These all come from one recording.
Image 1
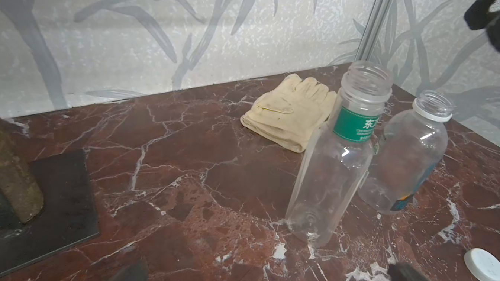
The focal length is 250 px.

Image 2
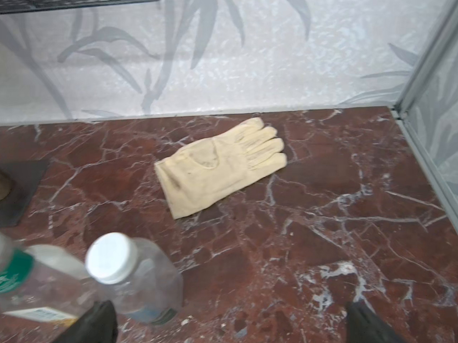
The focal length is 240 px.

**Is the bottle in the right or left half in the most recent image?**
Left

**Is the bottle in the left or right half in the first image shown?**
Right

